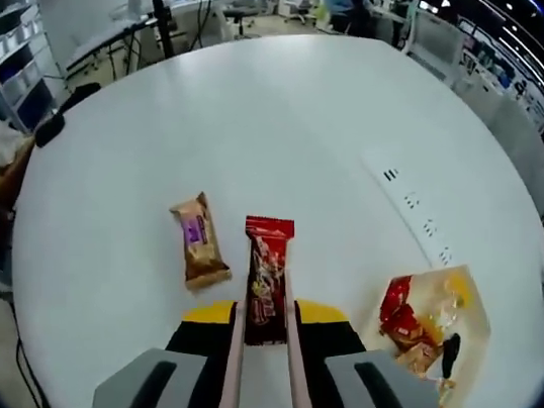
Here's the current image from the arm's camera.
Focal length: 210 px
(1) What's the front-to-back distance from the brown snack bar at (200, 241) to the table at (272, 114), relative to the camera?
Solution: 4.2 inches behind.
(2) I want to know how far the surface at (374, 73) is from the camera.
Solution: Depth: 15.2 inches.
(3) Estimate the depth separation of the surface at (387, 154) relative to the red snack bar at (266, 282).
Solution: 4.9 inches more distance.
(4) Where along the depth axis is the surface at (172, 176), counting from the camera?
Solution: It's roughly 8.7 inches from the lens.
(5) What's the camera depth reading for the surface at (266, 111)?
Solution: I'd estimate 11.0 inches.
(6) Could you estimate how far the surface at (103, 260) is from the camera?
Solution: I'd estimate 6.6 inches.
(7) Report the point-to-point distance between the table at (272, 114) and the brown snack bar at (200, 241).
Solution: They're about 7.8 inches apart.
